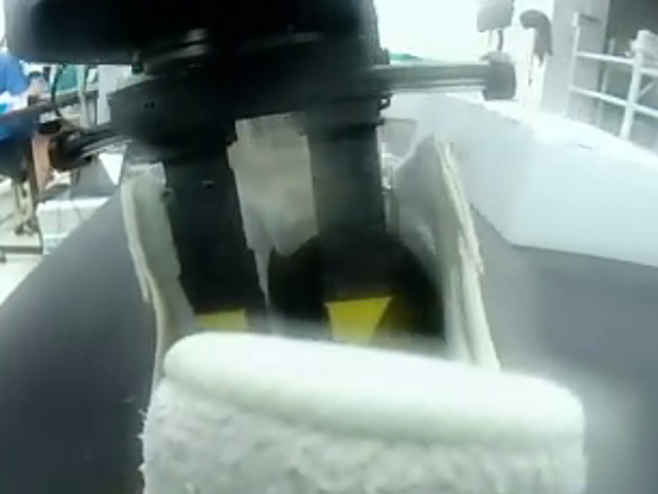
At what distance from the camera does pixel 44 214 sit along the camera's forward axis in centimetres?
174.8

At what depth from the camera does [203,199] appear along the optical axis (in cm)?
13.7

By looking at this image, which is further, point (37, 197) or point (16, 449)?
point (37, 197)

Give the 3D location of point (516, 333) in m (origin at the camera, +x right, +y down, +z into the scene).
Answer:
(0.109, 0.047, 0.245)

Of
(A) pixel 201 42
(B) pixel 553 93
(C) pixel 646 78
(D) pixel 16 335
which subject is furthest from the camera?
(B) pixel 553 93

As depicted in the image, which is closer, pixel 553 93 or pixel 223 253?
pixel 223 253

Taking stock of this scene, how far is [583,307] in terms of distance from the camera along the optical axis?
11.13 inches

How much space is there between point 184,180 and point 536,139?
303 mm

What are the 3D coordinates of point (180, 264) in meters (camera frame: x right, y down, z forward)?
(-0.049, 0.004, 0.144)

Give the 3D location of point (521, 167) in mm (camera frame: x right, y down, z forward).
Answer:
(162, -74, 364)

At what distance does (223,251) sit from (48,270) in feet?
0.710

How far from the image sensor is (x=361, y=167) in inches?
5.19

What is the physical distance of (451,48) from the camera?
4100 millimetres

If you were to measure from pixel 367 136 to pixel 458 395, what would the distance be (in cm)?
9.2

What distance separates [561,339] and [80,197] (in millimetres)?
1986

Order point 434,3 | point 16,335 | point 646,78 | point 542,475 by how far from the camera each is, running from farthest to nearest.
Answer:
point 434,3 > point 646,78 > point 16,335 > point 542,475

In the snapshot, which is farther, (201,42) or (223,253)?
(223,253)

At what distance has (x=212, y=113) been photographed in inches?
4.78

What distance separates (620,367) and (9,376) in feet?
1.094

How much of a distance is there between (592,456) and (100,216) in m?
0.403

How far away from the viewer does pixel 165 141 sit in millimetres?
127

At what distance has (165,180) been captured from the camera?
0.139m

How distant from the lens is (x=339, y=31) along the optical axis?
11.6cm
